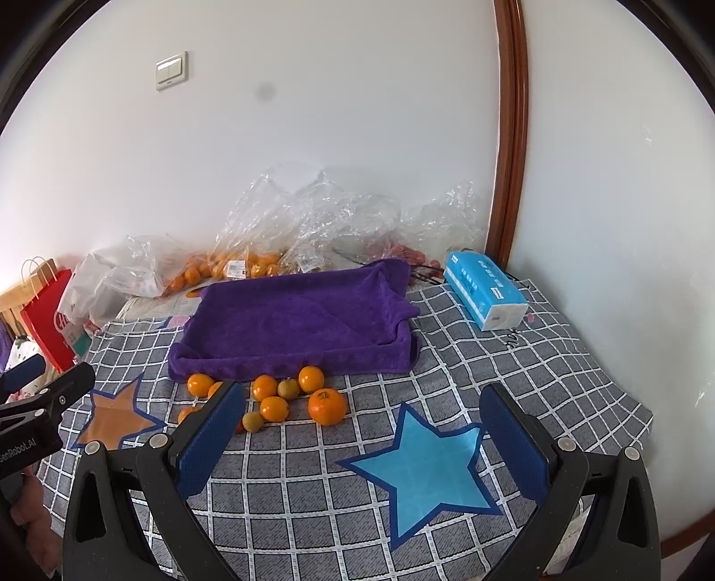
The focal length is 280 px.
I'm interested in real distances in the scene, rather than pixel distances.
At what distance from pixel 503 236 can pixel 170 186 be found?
86.6cm

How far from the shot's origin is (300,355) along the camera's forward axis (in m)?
0.336

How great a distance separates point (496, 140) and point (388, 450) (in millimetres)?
709

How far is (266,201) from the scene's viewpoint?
20.24 inches

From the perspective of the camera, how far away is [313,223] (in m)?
0.516

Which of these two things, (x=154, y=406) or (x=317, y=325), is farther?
(x=317, y=325)

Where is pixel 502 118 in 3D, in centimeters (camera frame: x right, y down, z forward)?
(34.5, -46.2, 50.1)

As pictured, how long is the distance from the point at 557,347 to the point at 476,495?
0.285m

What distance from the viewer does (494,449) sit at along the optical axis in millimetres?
248

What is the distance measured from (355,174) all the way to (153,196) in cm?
51.4

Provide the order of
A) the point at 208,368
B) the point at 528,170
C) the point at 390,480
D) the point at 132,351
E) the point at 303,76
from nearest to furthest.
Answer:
the point at 390,480 → the point at 208,368 → the point at 132,351 → the point at 303,76 → the point at 528,170

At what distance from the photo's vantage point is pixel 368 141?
0.532 meters

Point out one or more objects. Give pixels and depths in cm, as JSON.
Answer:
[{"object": "purple towel-lined tray", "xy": [291, 322], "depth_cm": 43.7}, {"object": "blue tissue pack", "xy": [485, 288], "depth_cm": 40.3}]

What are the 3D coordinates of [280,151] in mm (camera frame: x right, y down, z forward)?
(-180, -336, 517)

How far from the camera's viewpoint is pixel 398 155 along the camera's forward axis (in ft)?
1.828

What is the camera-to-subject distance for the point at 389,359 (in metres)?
0.350

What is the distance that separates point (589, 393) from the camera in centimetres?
29.3

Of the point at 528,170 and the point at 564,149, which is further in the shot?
the point at 528,170
